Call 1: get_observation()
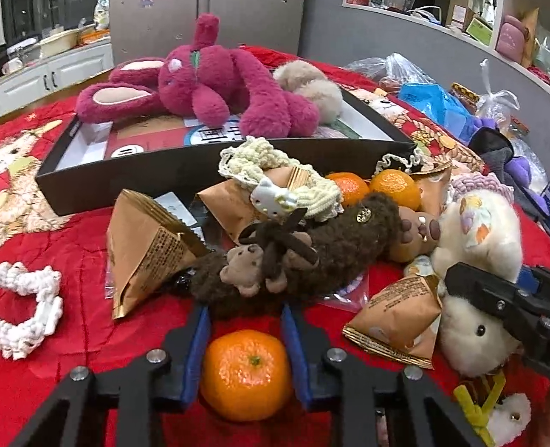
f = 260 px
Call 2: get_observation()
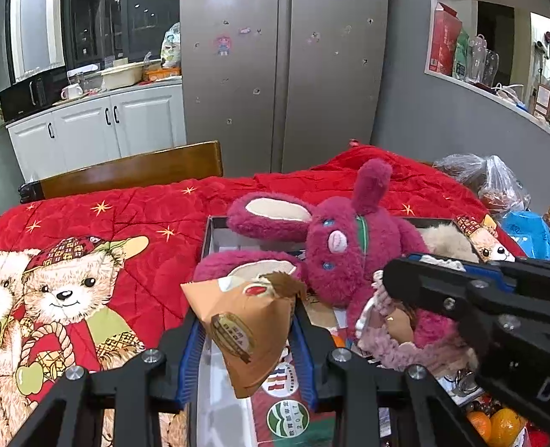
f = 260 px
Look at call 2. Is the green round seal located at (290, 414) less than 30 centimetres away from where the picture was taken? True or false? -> True
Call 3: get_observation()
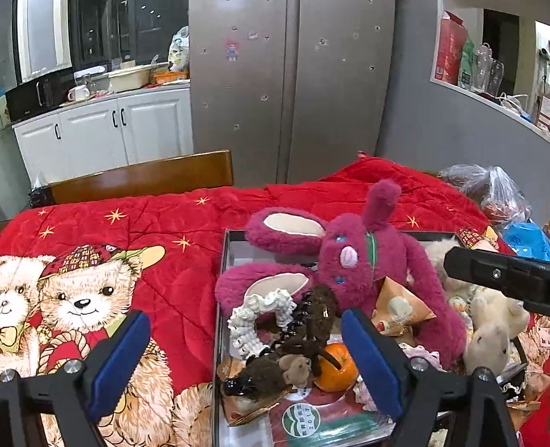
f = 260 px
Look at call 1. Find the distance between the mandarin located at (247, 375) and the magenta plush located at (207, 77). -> About 25.2 centimetres
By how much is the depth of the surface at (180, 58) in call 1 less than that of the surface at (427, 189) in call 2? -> 18.2 centimetres
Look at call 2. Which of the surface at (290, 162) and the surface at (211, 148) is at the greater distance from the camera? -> The surface at (290, 162)
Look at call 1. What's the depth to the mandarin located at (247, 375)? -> About 8.1 centimetres
